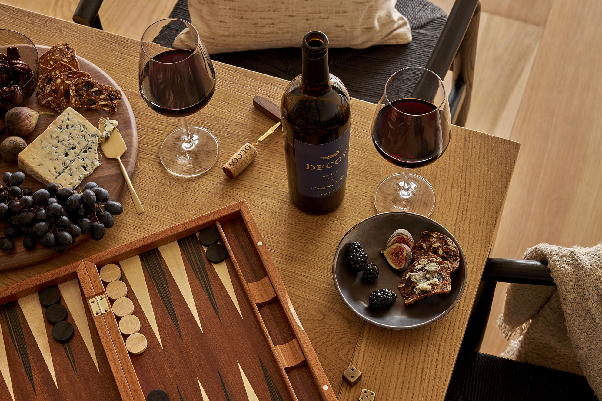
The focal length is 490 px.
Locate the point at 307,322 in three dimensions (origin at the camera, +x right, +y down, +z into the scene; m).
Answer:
(0.01, 0.20, 0.82)

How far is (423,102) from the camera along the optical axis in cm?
80

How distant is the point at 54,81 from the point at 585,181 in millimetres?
1942

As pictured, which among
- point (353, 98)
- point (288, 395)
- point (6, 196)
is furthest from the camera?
point (353, 98)

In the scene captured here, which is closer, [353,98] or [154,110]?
[154,110]

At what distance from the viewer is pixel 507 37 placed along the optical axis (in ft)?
7.62

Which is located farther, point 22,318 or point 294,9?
point 294,9

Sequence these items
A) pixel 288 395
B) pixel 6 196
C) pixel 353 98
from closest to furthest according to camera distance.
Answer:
pixel 288 395 → pixel 6 196 → pixel 353 98

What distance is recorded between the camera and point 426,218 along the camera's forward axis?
0.87 metres

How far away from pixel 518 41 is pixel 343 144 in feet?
6.37

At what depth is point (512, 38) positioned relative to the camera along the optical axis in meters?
2.32

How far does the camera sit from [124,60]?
111 centimetres

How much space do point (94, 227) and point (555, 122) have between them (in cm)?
196

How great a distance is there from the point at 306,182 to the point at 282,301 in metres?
0.20

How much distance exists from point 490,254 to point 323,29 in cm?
84

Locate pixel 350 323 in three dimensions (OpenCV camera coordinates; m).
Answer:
(0.08, 0.21, 0.82)

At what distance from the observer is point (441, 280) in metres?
0.80

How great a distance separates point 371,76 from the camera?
149 centimetres

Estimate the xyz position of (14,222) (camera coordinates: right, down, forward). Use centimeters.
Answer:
(-49, 4, 83)

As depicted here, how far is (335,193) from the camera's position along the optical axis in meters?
0.87

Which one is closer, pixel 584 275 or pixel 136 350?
pixel 136 350

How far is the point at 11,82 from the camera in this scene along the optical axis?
980mm

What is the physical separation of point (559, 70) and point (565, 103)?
7.2 inches
